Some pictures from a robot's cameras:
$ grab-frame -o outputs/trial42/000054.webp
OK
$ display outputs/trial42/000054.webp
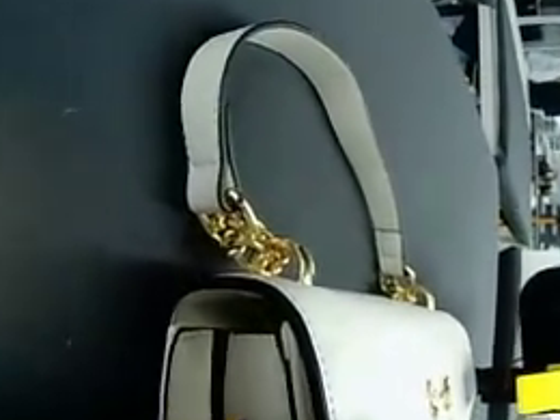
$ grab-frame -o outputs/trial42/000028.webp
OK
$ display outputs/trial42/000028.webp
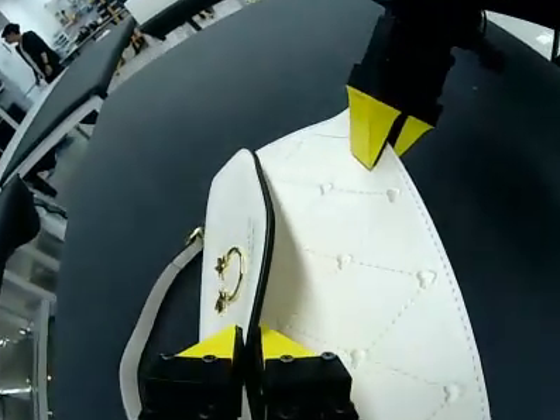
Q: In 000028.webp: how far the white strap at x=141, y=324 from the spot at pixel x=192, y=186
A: The distance separating the white strap at x=141, y=324 and the spot at pixel x=192, y=186 is roughly 15.1 cm.
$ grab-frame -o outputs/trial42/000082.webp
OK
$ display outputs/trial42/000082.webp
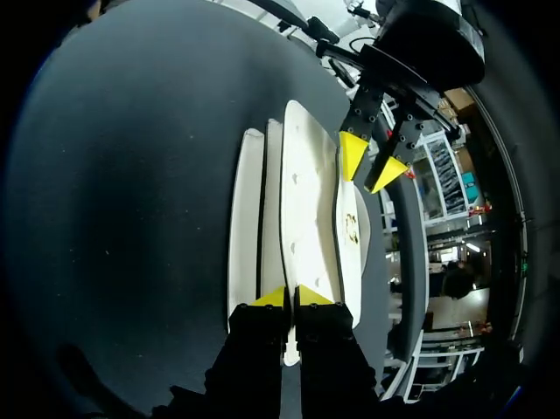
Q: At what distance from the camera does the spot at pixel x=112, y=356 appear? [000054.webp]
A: The camera is separated from the spot at pixel x=112, y=356 by 11.2 cm.
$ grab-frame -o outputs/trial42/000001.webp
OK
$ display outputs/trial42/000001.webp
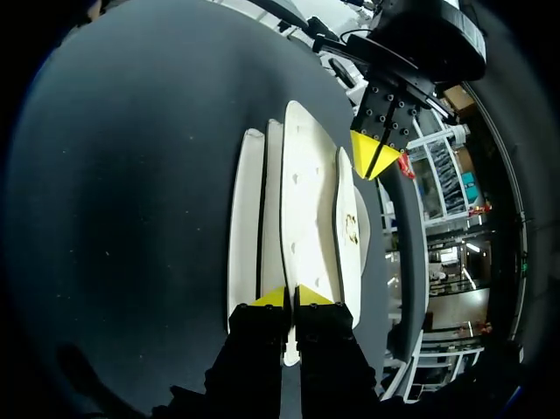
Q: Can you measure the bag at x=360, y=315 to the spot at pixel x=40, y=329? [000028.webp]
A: Measured point to point, the bag at x=360, y=315 and the spot at pixel x=40, y=329 are 183.5 cm apart.
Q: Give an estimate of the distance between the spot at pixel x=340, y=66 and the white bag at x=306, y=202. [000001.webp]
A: As the crow flies, the spot at pixel x=340, y=66 to the white bag at x=306, y=202 is 156.8 cm.
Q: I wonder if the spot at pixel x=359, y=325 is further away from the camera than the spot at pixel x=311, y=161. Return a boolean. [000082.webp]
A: True
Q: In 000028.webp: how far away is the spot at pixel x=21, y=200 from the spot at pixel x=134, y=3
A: The distance from the spot at pixel x=134, y=3 to the spot at pixel x=21, y=200 is 106.1 cm.
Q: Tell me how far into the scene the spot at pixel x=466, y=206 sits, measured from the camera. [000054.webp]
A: The distance from the camera to the spot at pixel x=466, y=206 is 52.9 cm.
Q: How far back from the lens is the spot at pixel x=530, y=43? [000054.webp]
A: The picture puts the spot at pixel x=530, y=43 at a depth of 377.9 cm.
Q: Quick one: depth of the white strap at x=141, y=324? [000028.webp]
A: Looking through the camera, the white strap at x=141, y=324 is about 22.6 cm away.
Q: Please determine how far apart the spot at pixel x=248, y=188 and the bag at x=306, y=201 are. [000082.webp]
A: Going straight from the spot at pixel x=248, y=188 to the bag at x=306, y=201 covers 5.8 cm.
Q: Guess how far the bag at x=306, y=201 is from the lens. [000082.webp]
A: The bag at x=306, y=201 has a depth from the camera of 12.9 cm.
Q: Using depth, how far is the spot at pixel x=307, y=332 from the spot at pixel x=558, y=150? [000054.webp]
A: A string stretched from the spot at pixel x=307, y=332 to the spot at pixel x=558, y=150 would measure 581.7 cm.
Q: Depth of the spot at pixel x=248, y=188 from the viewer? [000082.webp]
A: The depth at the spot at pixel x=248, y=188 is 15.9 cm.
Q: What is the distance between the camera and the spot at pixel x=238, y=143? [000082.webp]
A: In camera coordinates, the spot at pixel x=238, y=143 has a depth of 16.8 cm.
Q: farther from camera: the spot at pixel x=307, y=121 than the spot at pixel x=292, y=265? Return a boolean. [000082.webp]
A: True
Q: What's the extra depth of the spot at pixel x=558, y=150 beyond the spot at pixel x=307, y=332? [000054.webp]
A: Along the viewing axis, the spot at pixel x=558, y=150 lies beyond the spot at pixel x=307, y=332 by 469.2 cm.
